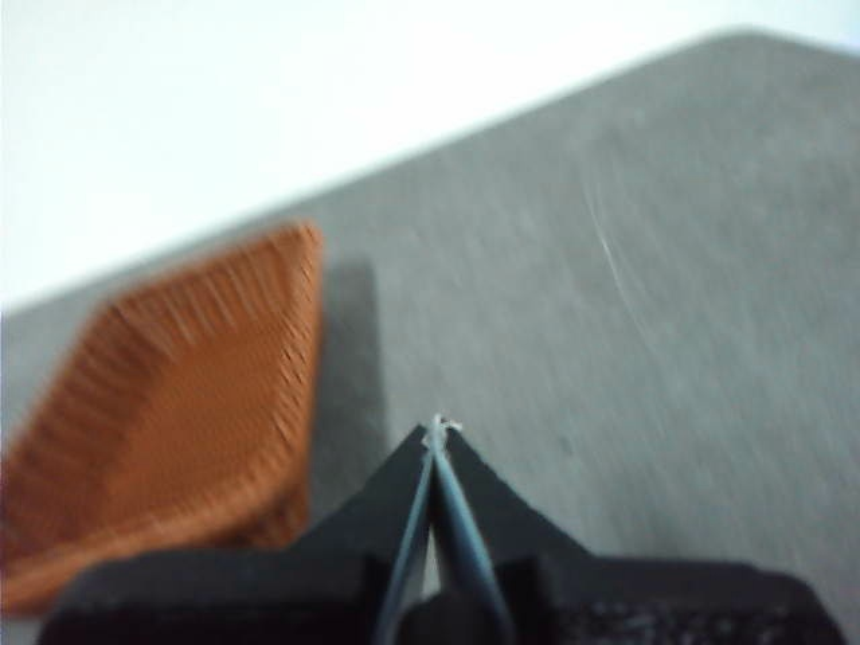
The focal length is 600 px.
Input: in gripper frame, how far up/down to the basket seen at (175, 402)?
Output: Move the gripper 14.3 centimetres down.
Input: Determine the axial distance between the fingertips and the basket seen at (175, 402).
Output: Around 28.6 centimetres forward.
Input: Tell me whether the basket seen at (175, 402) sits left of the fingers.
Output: yes
